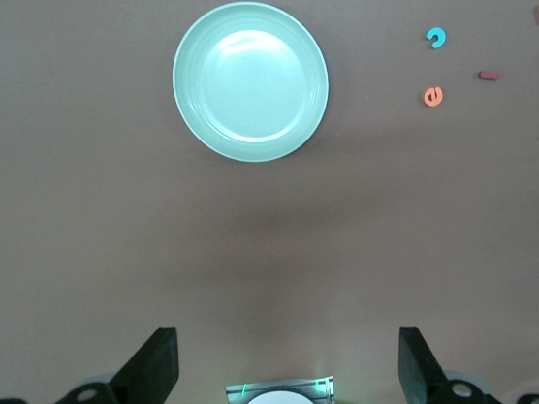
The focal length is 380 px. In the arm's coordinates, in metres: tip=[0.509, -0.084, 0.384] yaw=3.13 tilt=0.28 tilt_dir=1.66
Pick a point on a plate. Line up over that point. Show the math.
Plate: pixel (250, 72)
Going straight down, the gripper lands at: (296, 141)
Error right in the picture ≈ -0.056 m
Error up in the picture ≈ 0.090 m
Picture right, in the arm's axes = (cos(yaw), sin(yaw)) = (cos(3.13), sin(3.13)) = (-1.000, 0.012)
Picture up, in the arm's axes = (-sin(yaw), cos(yaw)) = (-0.012, -1.000)
Move = error right · picture right + error up · picture up = -0.056 · (-1.000, 0.012) + 0.090 · (-0.012, -1.000) = (0.055, -0.091) m
Target = tip + move = (0.509, -0.084) + (0.055, -0.091) = (0.564, -0.175) m
Length of the move = √(0.055² + (-0.091)²) = 0.106 m
Lined up to begin with (within 0.02 m)? 0.106 ≥ 0.02, so no
